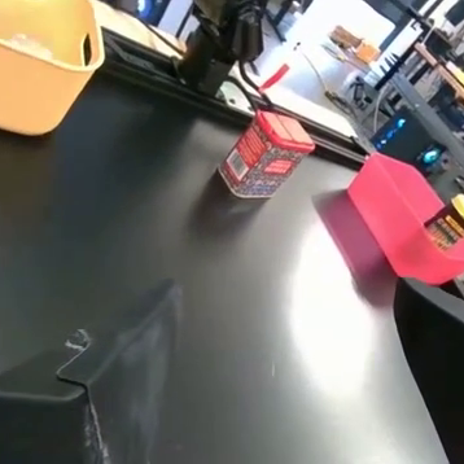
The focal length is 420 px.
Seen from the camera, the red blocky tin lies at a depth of 411 millimetres.
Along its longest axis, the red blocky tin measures 99 millimetres.
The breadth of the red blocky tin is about 66 millimetres.
